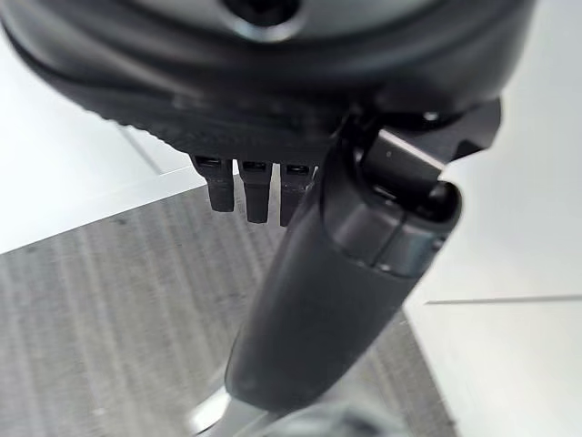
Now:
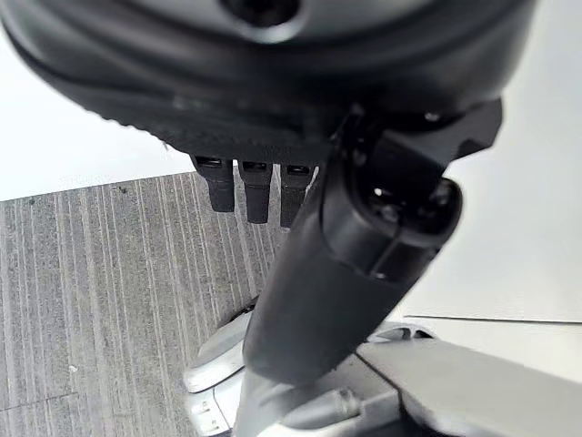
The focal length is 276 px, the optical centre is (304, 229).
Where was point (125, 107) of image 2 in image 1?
on the gripper
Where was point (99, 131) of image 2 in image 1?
[86, 167]
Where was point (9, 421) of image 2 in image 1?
out of view
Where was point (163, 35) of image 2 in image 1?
on the gripper
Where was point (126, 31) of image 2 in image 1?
on the gripper
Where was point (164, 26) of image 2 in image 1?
on the gripper
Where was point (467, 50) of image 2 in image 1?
on the gripper
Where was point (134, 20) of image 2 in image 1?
on the gripper
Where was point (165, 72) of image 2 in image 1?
on the gripper
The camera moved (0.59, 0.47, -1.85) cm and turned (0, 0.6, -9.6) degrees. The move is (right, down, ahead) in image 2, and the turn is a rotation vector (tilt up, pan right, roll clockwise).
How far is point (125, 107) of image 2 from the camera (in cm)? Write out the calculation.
Match in image 1: it moves with the camera, so can't triangulate
Estimated depth ≈ 5.1 cm
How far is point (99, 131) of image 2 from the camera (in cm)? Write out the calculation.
Match in image 1: (86, 167)
Lens distortion: small
With the camera's turn undone = (86, 167) rotated by (0, -0.6, 9.6) degrees = (95, 130)
Parallax in x = 95 − 99 = -4 px, too small to triangulate
Estimated depth ≈ 51.4 cm
